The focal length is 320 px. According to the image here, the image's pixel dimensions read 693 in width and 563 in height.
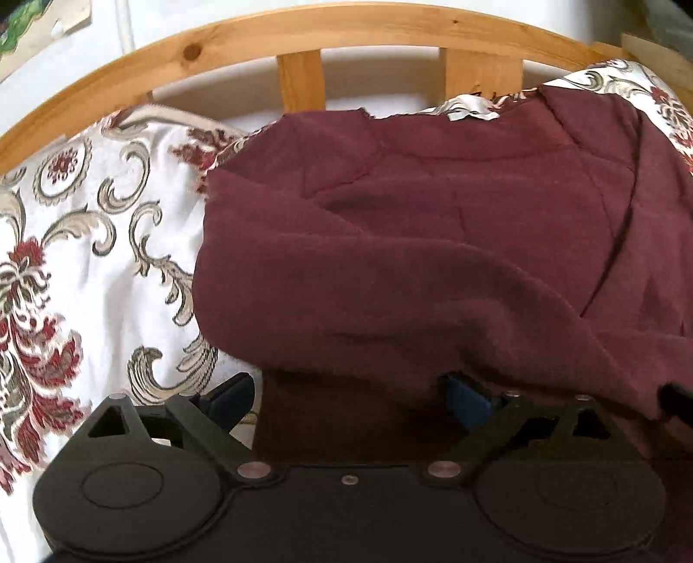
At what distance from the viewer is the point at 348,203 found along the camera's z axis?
0.663 ft

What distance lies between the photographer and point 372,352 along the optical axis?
0.151 m

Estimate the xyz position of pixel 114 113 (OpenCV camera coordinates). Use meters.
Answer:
(-0.249, -0.197, 0.233)

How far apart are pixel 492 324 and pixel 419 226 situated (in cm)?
7.5

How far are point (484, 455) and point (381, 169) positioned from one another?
221 millimetres

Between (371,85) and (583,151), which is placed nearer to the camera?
(583,151)

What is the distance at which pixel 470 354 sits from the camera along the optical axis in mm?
143

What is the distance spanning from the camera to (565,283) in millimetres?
161

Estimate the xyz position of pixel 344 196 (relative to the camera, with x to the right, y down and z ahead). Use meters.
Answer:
(-0.004, -0.066, 0.205)

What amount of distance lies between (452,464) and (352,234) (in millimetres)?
142

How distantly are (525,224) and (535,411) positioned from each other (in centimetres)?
14.0

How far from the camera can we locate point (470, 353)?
14.3 cm

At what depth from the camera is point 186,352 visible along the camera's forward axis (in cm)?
17.2

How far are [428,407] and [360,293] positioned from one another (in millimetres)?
63

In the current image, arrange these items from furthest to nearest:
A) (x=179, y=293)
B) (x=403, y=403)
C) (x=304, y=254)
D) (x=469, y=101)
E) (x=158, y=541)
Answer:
1. (x=469, y=101)
2. (x=179, y=293)
3. (x=304, y=254)
4. (x=403, y=403)
5. (x=158, y=541)

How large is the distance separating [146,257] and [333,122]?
20.4 cm

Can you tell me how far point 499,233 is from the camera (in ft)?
0.588

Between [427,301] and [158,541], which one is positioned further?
[427,301]

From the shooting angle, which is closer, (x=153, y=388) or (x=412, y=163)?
(x=153, y=388)

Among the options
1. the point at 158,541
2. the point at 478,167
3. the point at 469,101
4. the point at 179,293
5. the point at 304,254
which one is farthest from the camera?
the point at 469,101

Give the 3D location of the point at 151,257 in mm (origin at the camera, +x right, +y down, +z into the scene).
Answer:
(-154, -32, 217)

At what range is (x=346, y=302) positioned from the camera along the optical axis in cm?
15.9

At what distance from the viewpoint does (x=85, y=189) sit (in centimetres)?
20.1
